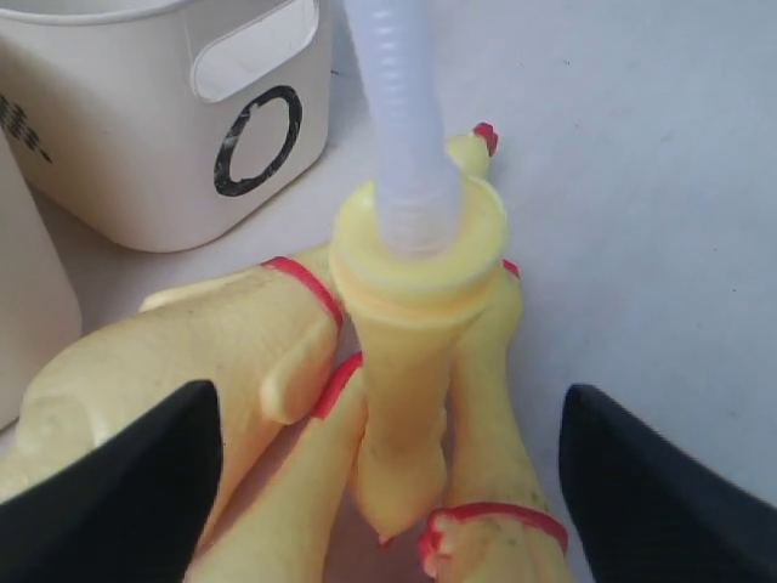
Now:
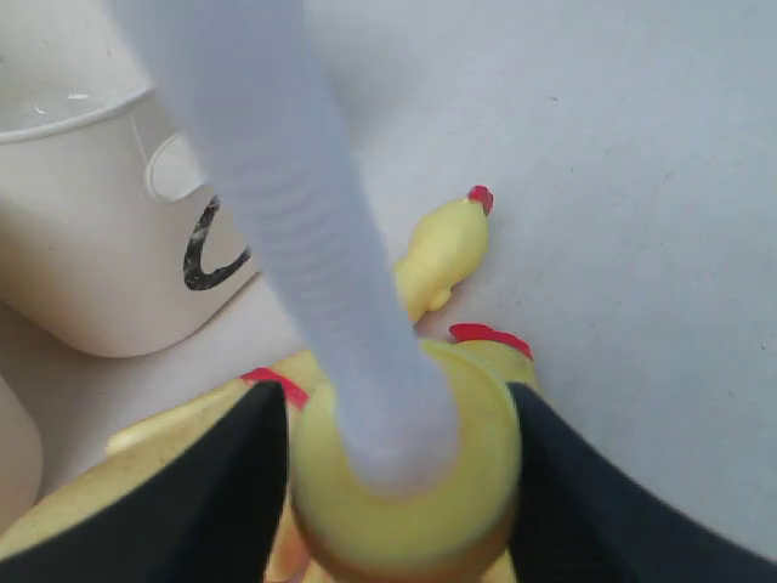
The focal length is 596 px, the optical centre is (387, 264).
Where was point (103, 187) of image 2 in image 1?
[154, 78]
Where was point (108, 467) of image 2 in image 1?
[145, 314]
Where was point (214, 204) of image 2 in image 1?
[245, 114]
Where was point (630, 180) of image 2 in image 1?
[629, 140]
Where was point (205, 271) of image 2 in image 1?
[233, 178]
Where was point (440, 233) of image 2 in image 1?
hidden
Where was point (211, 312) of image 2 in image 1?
[234, 221]
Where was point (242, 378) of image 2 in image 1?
[261, 265]
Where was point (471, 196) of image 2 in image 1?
[477, 131]
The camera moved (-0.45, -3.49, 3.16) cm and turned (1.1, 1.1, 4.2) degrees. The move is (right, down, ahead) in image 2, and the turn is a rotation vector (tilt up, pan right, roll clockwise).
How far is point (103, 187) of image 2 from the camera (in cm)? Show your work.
Match in image 1: (154, 78)
Lens distortion: small
With the camera's turn undone = (154, 78) rotated by (-1.1, -1.1, -4.2) degrees = (129, 107)
Disparity in y = 107 − 187 = -80 px
Pixels from centre = 107 − 264 = -157 px
Depth = (focal length × move down − pixels from centre × move ahead) / disparity = (596 × (-3.49) − (-157) × 3.16) / (-80) = (-2080.04 − (-496.12)) / (-80) = -1583.92 / (-80) = 19.8 cm
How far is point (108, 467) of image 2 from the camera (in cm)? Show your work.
Match in image 1: (145, 314)
Lens distortion: small
With the camera's turn undone = (145, 314) rotated by (-1.1, -1.1, -4.2) degrees = (136, 344)
Disparity in y = 344 − 467 = -123 px
Pixels from centre = 344 − 264 = 80 px
Depth = (focal length × move down − pixels from centre × move ahead) / disparity = (596 × (-3.49) − 80 × 3.16) / (-123) = (-2080.04 − 252.8) / (-123) = -2332.84 / (-123) = 19.0 cm
